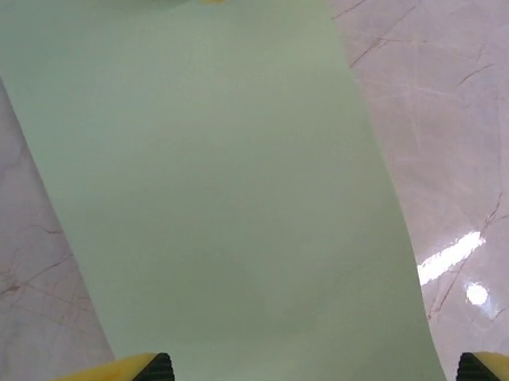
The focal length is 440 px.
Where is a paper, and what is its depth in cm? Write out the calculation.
Pixel: (199, 138)
Endpoints: (63, 229), (366, 116)
Apparent size = sqrt((366 - 63)^2 + (229 - 116)^2) = 323 px
True size ≈ 10.6 cm
Distance from the camera = focal length * true size / apparent size = 440 * 10.6 / 323 = 14.4 cm
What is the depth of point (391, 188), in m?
0.16
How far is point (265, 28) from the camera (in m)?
0.15
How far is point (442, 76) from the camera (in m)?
0.17
